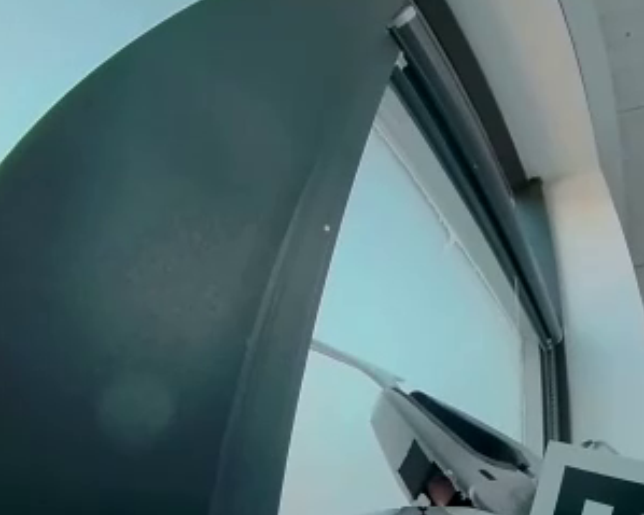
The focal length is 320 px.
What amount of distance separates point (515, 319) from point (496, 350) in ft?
0.590

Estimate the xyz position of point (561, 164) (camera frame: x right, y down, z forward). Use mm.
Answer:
(874, -412, 1063)

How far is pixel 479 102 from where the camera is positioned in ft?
3.261

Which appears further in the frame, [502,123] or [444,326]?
[502,123]

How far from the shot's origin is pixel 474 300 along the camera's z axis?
563 millimetres

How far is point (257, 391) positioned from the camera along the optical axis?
0.119m

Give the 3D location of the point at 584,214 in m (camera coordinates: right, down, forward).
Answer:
(0.897, -0.209, 0.941)

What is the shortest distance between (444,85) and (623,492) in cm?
42.0

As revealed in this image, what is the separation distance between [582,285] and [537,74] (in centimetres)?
69.5

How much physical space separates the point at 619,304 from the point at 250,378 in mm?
1036

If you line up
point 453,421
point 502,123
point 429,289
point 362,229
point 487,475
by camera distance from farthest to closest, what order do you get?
point 502,123 > point 429,289 > point 362,229 > point 453,421 > point 487,475

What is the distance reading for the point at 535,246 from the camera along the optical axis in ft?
3.195

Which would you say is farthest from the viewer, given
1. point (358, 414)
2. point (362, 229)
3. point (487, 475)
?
point (362, 229)

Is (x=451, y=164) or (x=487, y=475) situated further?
(x=451, y=164)

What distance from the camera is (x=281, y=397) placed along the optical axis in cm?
12.6

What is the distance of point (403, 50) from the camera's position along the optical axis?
1.110 ft

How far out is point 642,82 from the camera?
35.90 inches

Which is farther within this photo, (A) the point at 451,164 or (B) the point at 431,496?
(A) the point at 451,164

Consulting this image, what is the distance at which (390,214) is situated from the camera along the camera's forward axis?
41.6 cm

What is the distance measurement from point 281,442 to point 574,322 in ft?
3.251

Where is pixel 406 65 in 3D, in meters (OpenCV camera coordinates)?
(0.080, -0.216, 0.349)

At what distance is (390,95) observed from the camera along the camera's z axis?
360mm

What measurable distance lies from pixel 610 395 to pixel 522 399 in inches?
9.86
